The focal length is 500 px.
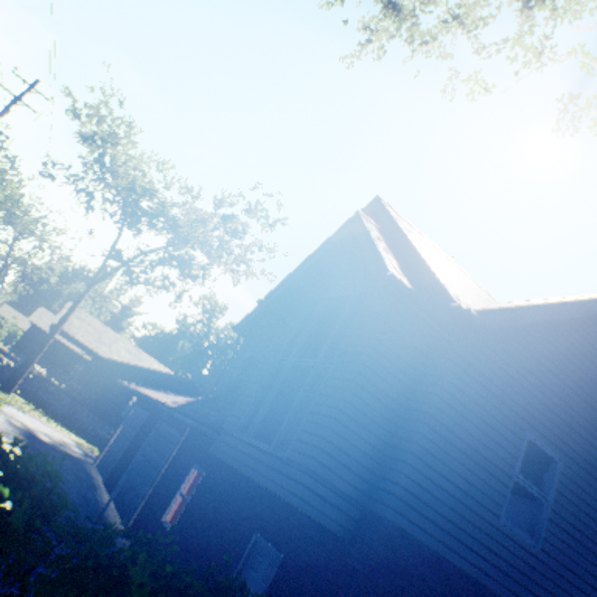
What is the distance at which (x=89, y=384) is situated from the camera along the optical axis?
4309 centimetres

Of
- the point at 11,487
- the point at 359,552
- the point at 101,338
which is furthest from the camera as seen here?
the point at 101,338

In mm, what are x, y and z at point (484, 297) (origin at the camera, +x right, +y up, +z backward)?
(5108, 142, -14017)

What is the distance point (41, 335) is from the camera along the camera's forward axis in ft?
196

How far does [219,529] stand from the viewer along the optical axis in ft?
37.9

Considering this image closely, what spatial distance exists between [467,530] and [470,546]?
0.23 metres

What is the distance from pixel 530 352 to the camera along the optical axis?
382 inches

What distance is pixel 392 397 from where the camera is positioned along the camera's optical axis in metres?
8.85

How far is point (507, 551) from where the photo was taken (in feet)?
29.5

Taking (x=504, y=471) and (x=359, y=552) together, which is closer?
(x=359, y=552)

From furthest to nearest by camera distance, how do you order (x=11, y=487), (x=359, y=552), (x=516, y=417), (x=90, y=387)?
1. (x=90, y=387)
2. (x=516, y=417)
3. (x=359, y=552)
4. (x=11, y=487)

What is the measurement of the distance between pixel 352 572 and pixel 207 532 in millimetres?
5068

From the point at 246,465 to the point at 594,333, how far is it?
294 inches

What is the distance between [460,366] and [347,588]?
3750 millimetres

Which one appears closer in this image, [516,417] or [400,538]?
[400,538]

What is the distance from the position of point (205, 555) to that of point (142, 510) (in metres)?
5.31

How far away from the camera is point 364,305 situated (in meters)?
9.70

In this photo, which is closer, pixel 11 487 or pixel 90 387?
pixel 11 487

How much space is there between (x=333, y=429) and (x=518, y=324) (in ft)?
12.4

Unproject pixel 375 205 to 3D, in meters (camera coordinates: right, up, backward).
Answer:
(2.27, 2.83, -14.55)

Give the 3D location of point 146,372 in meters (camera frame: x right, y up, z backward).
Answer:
(-11.14, -5.07, -37.48)

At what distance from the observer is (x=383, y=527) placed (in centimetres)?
792

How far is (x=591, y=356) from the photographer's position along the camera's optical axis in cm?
1050
